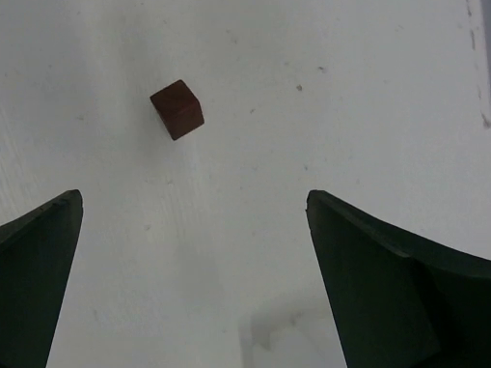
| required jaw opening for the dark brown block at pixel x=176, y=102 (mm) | 31 |
